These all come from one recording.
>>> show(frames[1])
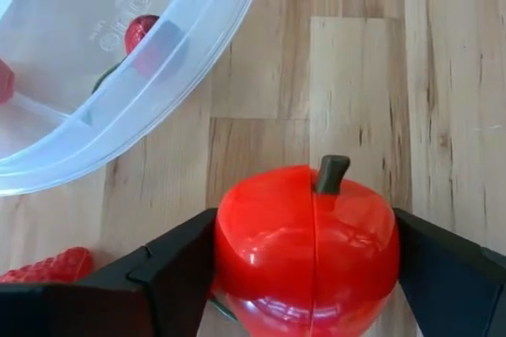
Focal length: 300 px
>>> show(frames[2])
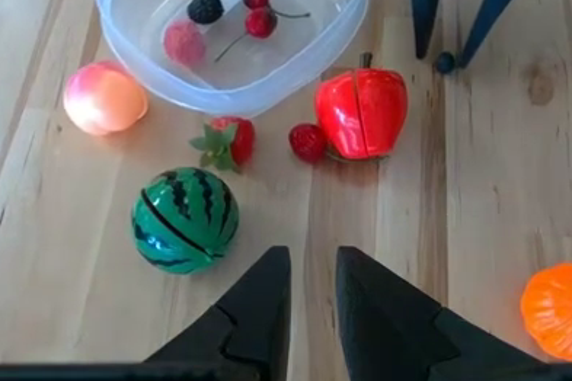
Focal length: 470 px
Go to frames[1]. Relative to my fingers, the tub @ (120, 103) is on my left.
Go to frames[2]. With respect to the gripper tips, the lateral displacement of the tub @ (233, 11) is 47mm to the left.
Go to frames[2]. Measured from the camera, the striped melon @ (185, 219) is 250mm away.
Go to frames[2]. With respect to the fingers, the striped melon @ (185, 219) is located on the left.
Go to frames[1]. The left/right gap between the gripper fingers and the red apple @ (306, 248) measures 4mm to the left.
